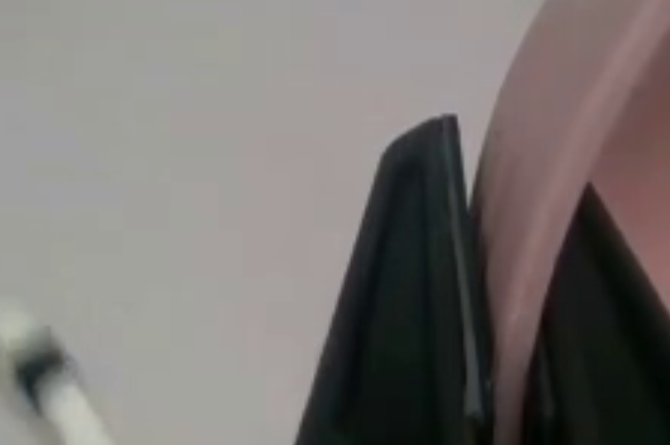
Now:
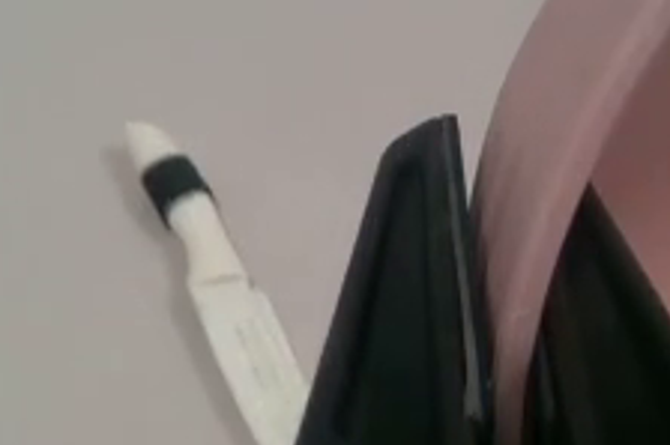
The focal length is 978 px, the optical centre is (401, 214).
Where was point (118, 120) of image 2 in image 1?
out of view
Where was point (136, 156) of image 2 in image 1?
[2, 337]
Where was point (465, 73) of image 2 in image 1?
[297, 210]
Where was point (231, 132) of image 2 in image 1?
[87, 300]
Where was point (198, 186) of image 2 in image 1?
[65, 368]
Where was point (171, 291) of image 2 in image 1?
out of view
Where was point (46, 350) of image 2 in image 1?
out of view
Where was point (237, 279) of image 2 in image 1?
out of view
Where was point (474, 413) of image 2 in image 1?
on the gripper
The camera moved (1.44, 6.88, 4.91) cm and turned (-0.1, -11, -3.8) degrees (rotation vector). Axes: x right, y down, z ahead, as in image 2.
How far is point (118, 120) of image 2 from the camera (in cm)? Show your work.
Same point in image 1: out of view, so can't triangulate
Estimated depth ~ 42.6 cm
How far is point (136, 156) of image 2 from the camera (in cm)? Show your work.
Same point in image 1: (2, 337)
Lens distortion: small
Without the rotation = (2, 337) rotated by (0.1, 11, 3.8) degrees = (201, 309)
Shift in y = 309 - 156 = 153 px
Pixels from centre = 309 - 214 = 95 px
Depth = (focal length * move down - pixels from centre * move ahead) / shift = (978 * 6.88 - 95 * 4.91) / 153 = (6728.64 - 466.45) / 153 = 6262.19 / 153 = 40.9 cm
